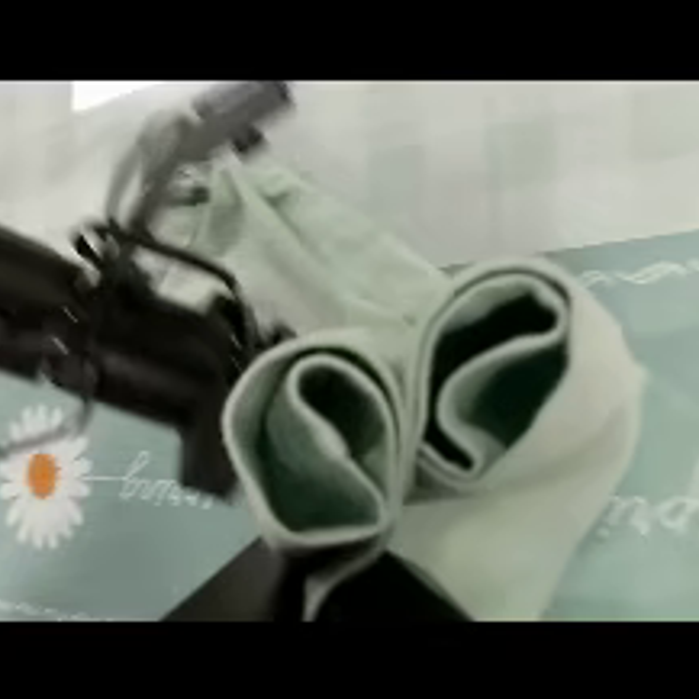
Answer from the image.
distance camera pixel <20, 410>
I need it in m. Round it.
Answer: The depth is 0.63 m.
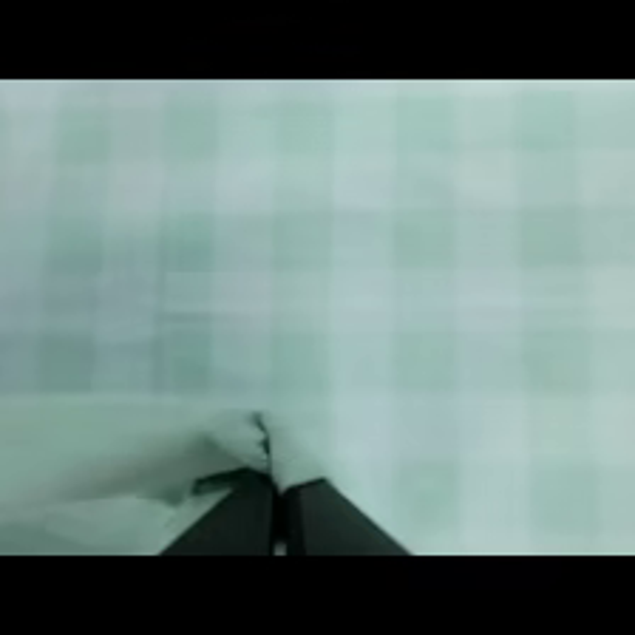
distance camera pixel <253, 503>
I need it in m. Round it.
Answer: The depth is 0.16 m.
